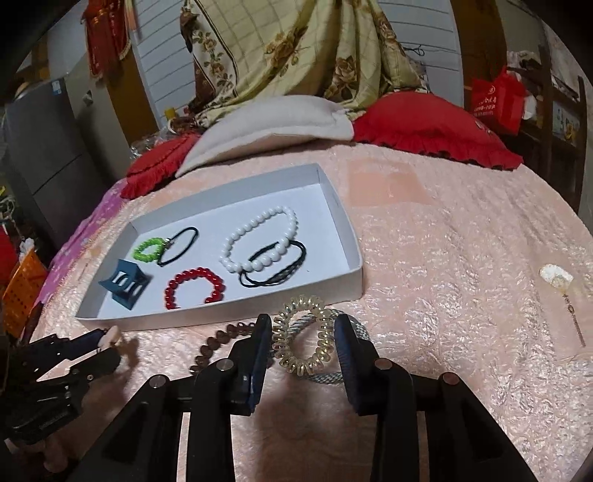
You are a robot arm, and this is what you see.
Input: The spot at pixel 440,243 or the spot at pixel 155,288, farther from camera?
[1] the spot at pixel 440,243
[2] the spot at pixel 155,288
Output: 2
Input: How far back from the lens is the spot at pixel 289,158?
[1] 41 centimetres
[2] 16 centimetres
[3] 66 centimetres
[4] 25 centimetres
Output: 1
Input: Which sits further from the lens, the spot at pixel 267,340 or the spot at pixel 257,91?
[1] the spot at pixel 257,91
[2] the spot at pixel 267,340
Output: 1
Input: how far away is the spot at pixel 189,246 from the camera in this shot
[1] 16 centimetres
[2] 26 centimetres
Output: 2
